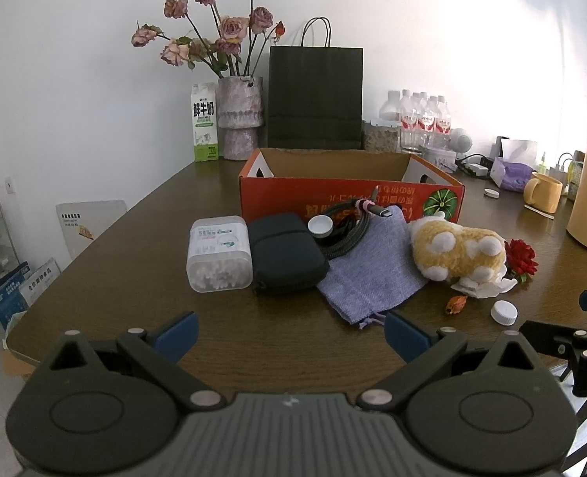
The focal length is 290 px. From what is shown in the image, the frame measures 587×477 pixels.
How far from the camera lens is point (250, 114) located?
29.24 inches

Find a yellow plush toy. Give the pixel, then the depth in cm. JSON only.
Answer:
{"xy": [457, 250], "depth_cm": 25.7}

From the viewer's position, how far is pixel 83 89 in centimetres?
77.8

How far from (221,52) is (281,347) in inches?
30.17

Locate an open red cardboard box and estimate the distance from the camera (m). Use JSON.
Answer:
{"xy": [281, 197], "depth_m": 0.384}

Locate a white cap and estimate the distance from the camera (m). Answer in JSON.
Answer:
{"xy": [503, 311], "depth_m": 0.230}

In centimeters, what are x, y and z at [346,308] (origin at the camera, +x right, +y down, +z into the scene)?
(4.7, 6.1, 25.0)

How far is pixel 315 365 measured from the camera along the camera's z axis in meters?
0.207

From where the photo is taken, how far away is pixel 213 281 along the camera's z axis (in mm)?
276

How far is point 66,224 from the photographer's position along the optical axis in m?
1.036

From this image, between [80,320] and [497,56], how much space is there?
1261 mm

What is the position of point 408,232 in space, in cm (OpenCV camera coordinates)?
(13.2, -0.7, 32.0)

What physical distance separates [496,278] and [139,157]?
1058 mm

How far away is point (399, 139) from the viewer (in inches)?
30.00

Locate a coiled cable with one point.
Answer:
(349, 229)

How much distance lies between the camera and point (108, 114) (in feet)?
2.733

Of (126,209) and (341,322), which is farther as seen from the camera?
(126,209)

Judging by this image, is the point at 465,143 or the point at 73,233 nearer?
the point at 465,143

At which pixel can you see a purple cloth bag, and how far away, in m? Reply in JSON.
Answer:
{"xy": [372, 268], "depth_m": 0.278}

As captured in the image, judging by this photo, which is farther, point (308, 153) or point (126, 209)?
point (126, 209)

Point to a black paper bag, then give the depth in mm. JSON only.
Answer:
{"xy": [316, 96], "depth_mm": 714}

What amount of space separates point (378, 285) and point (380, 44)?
0.804 meters

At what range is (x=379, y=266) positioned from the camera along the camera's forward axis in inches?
10.92
